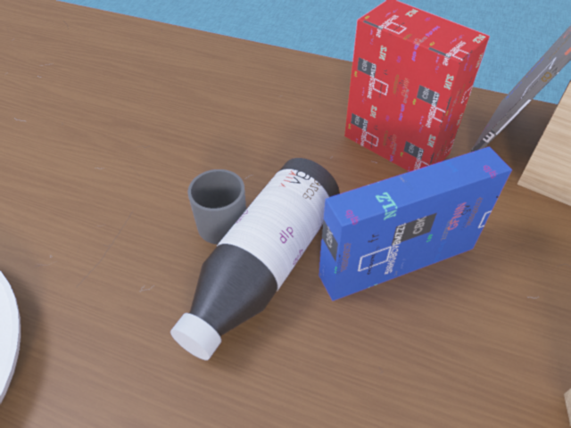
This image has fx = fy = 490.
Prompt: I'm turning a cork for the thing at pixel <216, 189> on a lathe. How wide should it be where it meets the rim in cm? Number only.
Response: 4

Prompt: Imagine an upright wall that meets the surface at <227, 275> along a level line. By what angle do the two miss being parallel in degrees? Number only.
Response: 67

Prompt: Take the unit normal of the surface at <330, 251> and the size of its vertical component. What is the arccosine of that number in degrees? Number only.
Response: 90

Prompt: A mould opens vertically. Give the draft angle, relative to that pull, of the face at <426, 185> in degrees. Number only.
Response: 90

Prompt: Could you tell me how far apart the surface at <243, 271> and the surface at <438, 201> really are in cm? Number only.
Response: 13

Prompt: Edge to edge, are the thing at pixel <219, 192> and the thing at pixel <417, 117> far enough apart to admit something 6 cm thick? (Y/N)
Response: Y

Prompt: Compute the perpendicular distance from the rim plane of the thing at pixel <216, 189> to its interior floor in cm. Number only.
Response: 4

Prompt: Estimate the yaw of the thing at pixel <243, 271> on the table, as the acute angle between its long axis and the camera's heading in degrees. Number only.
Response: 31

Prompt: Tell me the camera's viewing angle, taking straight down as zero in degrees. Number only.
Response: 39

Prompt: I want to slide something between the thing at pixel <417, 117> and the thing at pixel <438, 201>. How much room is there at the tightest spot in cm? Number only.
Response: 6

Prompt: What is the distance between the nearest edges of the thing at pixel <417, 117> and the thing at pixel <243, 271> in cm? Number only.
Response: 8

